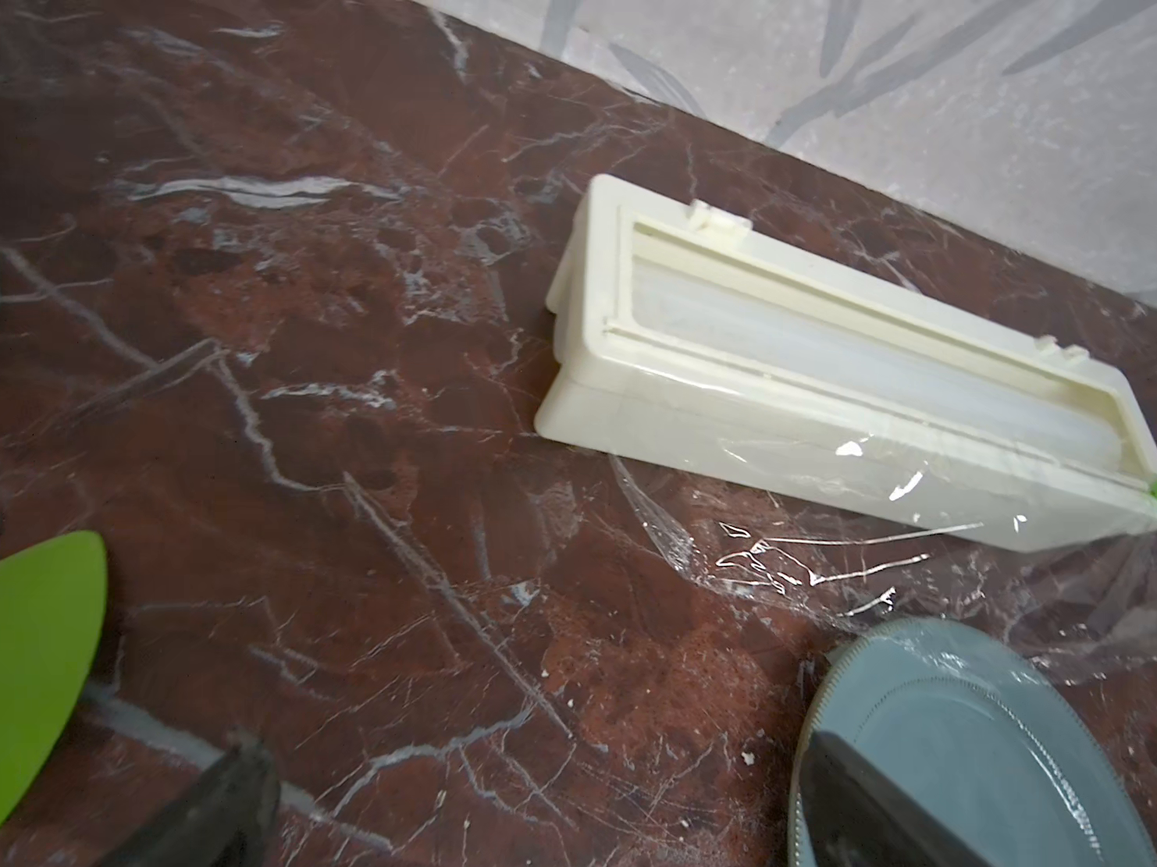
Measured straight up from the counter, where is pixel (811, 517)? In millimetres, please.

0 mm

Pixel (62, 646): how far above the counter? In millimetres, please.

17 mm

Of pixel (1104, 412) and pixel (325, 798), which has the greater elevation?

pixel (1104, 412)

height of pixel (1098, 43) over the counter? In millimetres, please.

122 mm

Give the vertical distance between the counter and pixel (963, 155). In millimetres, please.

32 mm

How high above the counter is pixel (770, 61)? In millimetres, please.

34 mm

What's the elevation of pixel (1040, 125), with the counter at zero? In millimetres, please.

69 mm

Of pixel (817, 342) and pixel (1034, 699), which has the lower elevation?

pixel (1034, 699)

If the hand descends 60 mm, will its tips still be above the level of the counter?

yes

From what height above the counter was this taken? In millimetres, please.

226 mm

